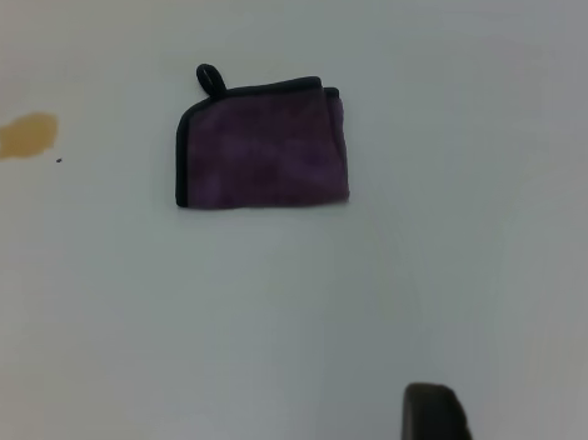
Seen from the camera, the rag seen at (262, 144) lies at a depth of 58 centimeters.
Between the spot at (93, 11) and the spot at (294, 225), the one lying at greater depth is the spot at (93, 11).
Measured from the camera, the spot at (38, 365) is 49 centimeters away.
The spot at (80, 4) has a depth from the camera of 67 centimeters.
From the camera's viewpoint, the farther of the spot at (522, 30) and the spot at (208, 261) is the spot at (522, 30).
